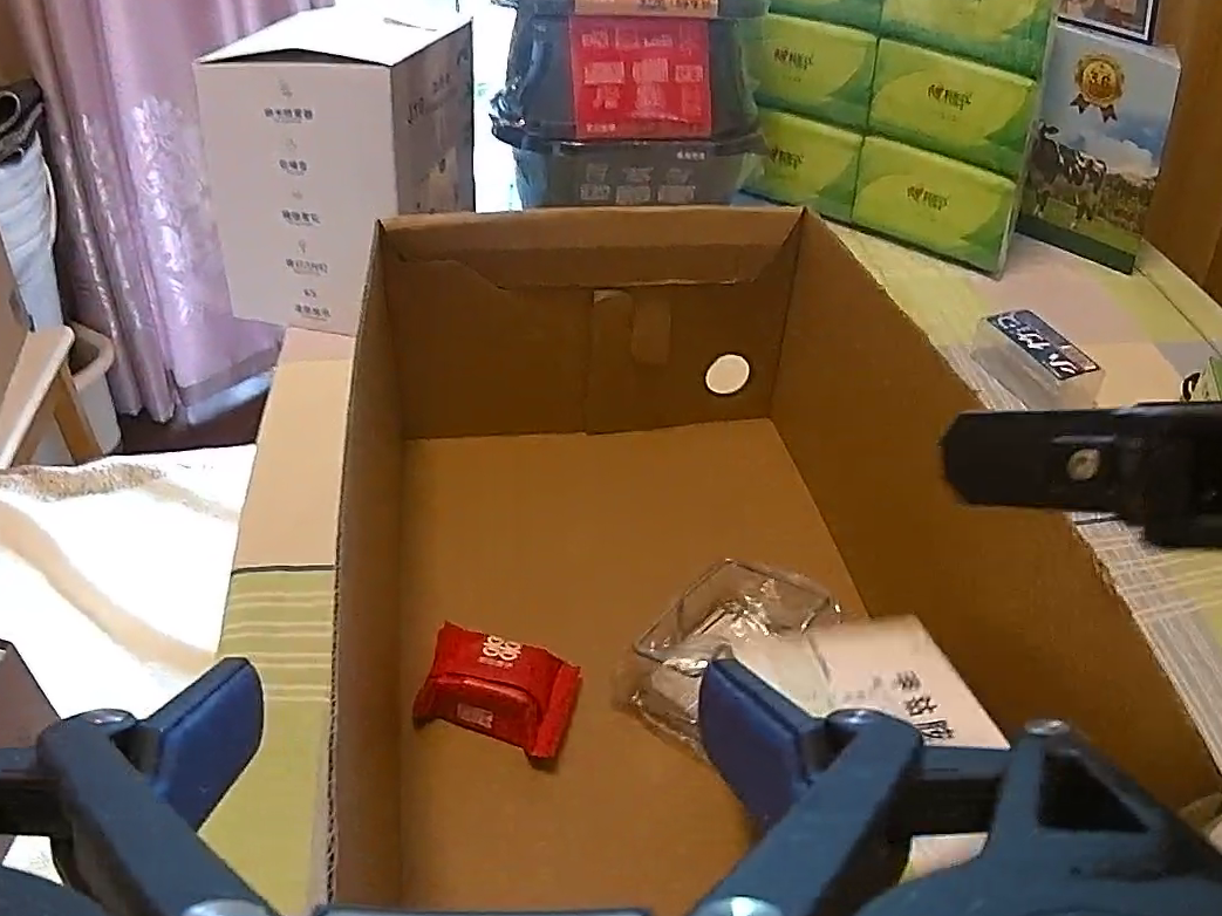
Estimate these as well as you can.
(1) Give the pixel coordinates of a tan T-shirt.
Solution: Not in the image.
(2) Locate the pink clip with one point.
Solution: No pink clip in this image.
(3) Point to an open cardboard box.
Solution: 571,465
